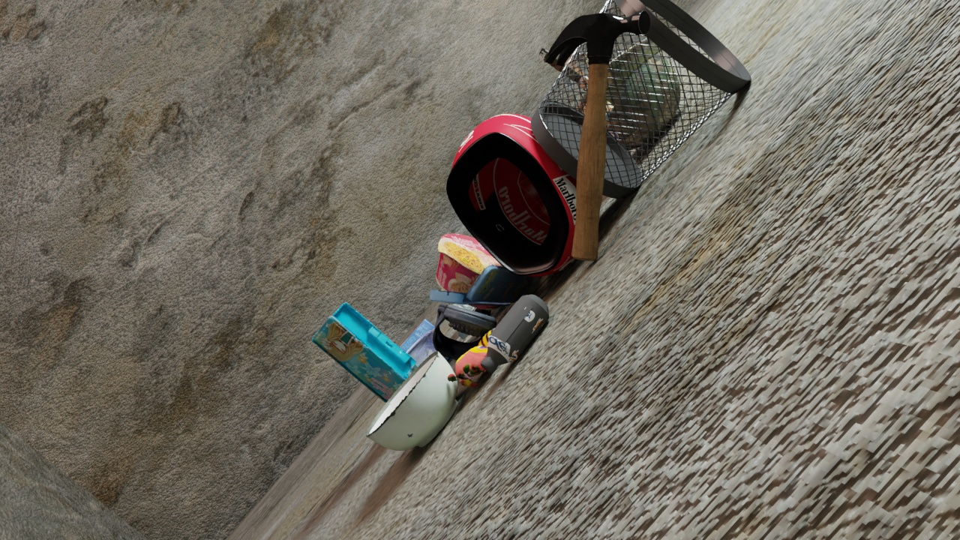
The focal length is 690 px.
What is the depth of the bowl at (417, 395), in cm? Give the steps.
Opposite edges: (452, 368), (381, 446)
Actual span across the view ≈ 14.8 cm
Span in pixels = √((452 - 381)² + (446 - 368)²) = 105 px
Distance = focal length · actual span / span in pixels = 690 · 14.8 / 105 = 97.3 cm
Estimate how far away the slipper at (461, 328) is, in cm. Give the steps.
Opposite edges: (435, 326), (495, 326)
Actual span across the view ≈ 9.6 cm
Span in pixels = 495 - 435 = 60 px
Distance = focal length · actual span / span in pixels = 690 · 9.6 / 60 = 110.4 cm
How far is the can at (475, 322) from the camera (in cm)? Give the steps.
Opposite edges: (456, 308), (495, 324)
Actual span across the view ≈ 8.1 cm
Span in pixels = √((495 - 456)² + (324 - 308)²) = 42 px
Distance = focal length · actual span / span in pixels = 690 · 8.1 / 42 = 133.1 cm
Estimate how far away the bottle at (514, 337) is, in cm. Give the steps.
Opposite edges: (542, 299), (484, 368)
Actual span across the view ≈ 11.3 cm
Span in pixels = √((542 - 484)² + (368 - 299)²) = 90 px
Distance = focal length · actual span / span in pixels = 690 · 11.3 / 90 = 86.6 cm
